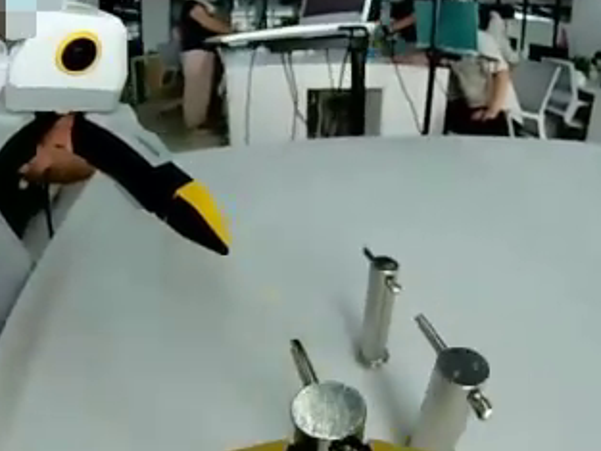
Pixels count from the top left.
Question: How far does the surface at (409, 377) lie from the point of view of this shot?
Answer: Looks like 19.9 centimeters.

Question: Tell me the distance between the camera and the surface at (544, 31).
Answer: Roughly 427.7 centimeters.

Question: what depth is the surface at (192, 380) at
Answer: That's 19.8 centimeters.

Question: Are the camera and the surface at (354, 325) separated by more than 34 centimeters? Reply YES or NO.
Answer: NO

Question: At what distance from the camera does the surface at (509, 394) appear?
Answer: It's 18.2 centimeters away.

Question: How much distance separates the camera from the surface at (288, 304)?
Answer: I'd estimate 25.7 centimeters.

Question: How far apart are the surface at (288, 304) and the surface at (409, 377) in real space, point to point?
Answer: That's roughly 9.2 centimeters.

